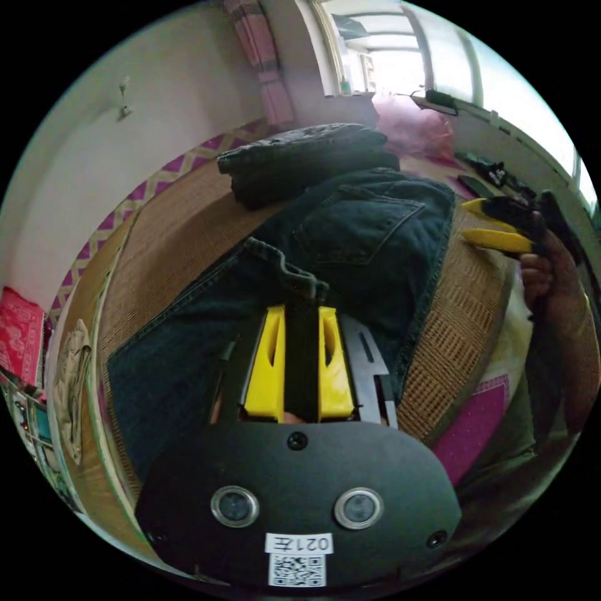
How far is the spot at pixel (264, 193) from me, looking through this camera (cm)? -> 45.7 centimeters
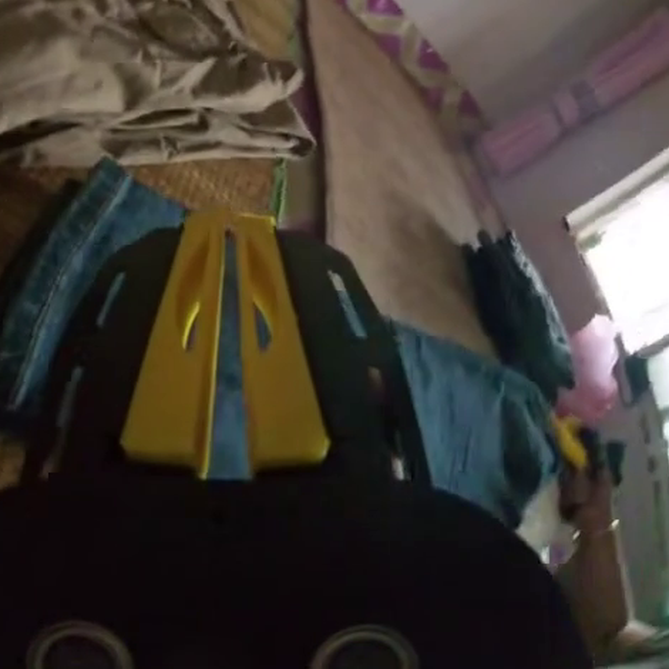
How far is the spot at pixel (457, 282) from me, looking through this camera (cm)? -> 101.2 centimeters
